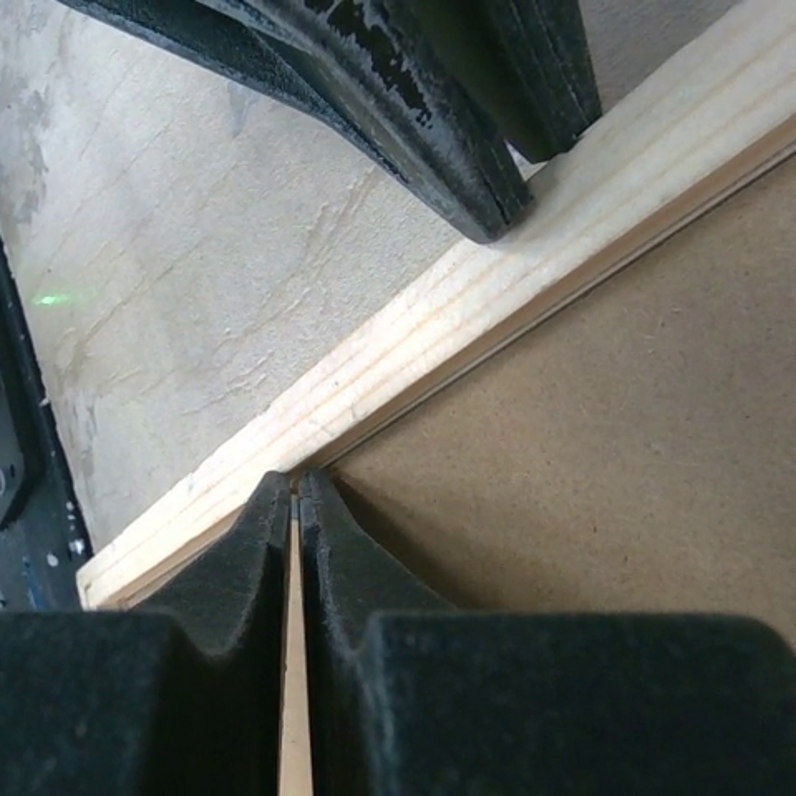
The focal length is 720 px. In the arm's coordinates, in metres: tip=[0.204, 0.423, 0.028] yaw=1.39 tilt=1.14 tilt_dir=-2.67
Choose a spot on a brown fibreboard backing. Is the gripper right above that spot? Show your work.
Brown fibreboard backing: at (710, 451)
Where the gripper would land: (334, 477)
Offset right in the picture ≈ 0.079 m
Offset up in the picture ≈ 0.015 m
Picture right, in the arm's axes = (cos(yaw), sin(yaw)) = (cos(1.39), sin(1.39)) = (0.180, 0.984)
Picture up, in the arm's axes = (-sin(yaw), cos(yaw)) = (-0.984, 0.180)
Move = offset right × picture right + offset up × picture up = 0.079 × (0.180, 0.984) + 0.015 × (-0.984, 0.180) = (-0.001, 0.080) m
Target = tip + move = (0.204, 0.423) + (-0.001, 0.080) = (0.203, 0.503) m
Distance to move = √((-0.001)² + 0.080²) = 0.080 m
Lined up (within 0.02 m)? 0.080 ≥ 0.02, so no
